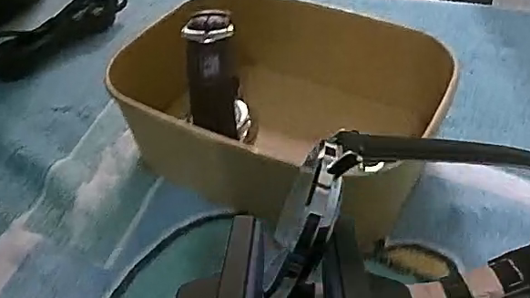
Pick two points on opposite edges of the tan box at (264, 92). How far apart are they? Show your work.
Physical size ≈ 14.6 cm
Opposite edges: (143, 160), (390, 23)
Size in the image = sqrt((390 - 143)^2 + (160 - 23)^2) = 282 px
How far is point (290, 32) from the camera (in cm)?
32.2
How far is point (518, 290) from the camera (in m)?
0.114
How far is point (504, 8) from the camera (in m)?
0.403
